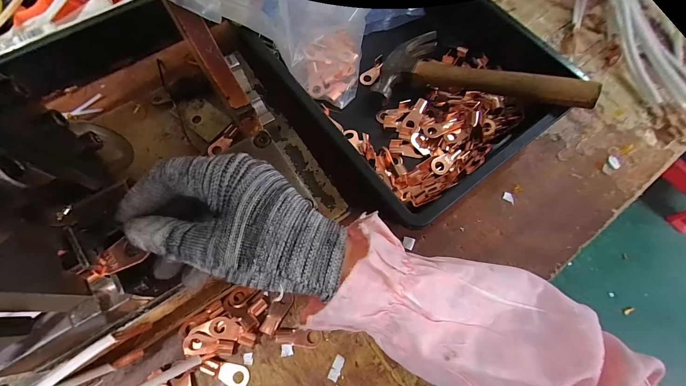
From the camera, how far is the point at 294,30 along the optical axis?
35.9 centimetres

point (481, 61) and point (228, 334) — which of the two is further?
point (481, 61)

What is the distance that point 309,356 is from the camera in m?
0.29

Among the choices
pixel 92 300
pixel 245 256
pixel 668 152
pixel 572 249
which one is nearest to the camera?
pixel 245 256

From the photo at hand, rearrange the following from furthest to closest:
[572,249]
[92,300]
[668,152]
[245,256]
[668,152], [572,249], [92,300], [245,256]

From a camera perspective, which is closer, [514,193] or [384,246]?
[384,246]

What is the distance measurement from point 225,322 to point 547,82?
0.38 metres

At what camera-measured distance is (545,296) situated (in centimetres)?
20.1

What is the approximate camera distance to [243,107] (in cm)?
25.7

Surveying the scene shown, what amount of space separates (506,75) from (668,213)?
4.281 ft

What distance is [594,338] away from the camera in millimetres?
186

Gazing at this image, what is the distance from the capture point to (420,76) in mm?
357

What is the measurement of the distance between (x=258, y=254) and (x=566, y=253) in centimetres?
31.8

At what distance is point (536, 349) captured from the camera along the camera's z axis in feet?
0.59

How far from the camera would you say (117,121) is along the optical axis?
0.35m

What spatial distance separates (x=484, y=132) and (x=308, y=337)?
0.944 ft

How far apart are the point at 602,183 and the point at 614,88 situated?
0.14m

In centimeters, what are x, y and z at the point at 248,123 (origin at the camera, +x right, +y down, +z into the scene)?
(-8.2, -6.1, 27.1)

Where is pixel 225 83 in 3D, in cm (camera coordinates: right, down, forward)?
(-9.6, -8.9, 25.4)

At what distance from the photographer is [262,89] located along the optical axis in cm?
36.5

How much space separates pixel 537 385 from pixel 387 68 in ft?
1.06

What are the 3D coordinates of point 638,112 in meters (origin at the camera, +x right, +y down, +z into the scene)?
(0.368, -0.101, 0.389)

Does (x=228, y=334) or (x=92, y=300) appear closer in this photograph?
(x=92, y=300)
